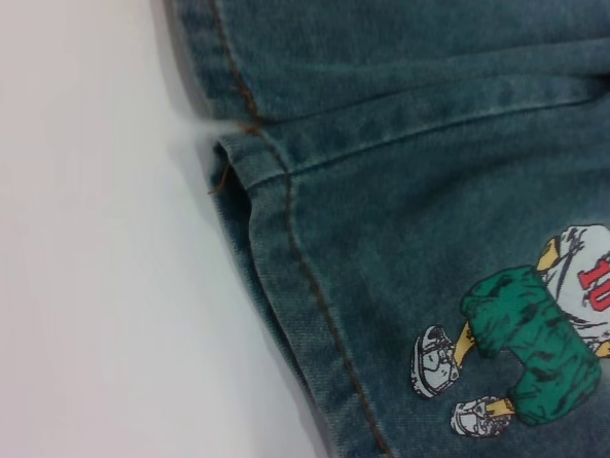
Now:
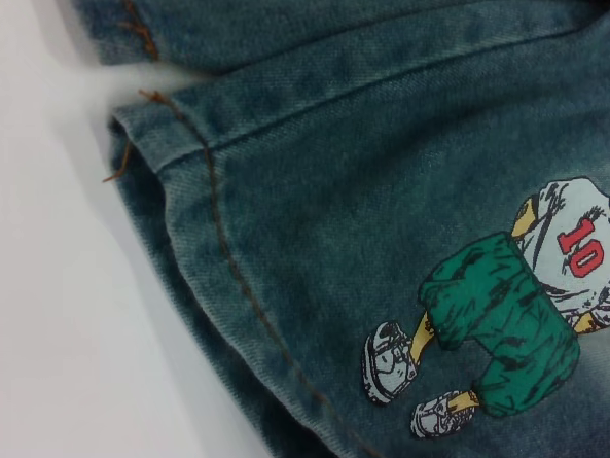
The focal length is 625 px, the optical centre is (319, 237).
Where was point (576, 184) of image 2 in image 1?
[594, 230]
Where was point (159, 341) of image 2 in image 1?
[242, 326]
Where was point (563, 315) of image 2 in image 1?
[585, 341]
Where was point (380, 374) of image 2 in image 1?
[426, 370]
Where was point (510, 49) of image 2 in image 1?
[535, 113]
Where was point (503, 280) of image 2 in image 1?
[531, 303]
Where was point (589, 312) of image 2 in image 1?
[608, 341]
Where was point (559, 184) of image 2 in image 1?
[578, 229]
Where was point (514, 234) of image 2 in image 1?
[539, 268]
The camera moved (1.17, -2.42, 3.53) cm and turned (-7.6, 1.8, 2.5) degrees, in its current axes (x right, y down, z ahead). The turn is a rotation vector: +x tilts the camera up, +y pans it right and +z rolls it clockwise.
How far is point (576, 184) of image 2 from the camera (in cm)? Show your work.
Same point in image 1: (594, 230)
Lens distortion: small
Without the rotation = (594, 230) rotated by (7.6, -1.8, -2.5) degrees = (572, 136)
Disparity in y = 136 - 184 = -48 px
Pixels from centre = 136 - 237 = -101 px
Depth = (focal length * move down - pixels from centre * move ahead) / disparity = (625 * (-2.42) - (-101) * 3.53) / (-48) = (-1512.5 - (-356.53)) / (-48) = -1155.97 / (-48) = 24.1 cm
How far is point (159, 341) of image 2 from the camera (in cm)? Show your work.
Same point in image 1: (242, 326)
Lens distortion: small
Without the rotation = (242, 326) rotated by (7.6, -1.8, -2.5) degrees = (225, 246)
Disparity in y = 246 - 341 = -95 px
Pixels from centre = 246 - 237 = 9 px
Depth = (focal length * move down - pixels from centre * move ahead) / disparity = (625 * (-2.42) - 9 * 3.53) / (-95) = (-1512.5 - 31.77) / (-95) = -1544.27 / (-95) = 16.3 cm
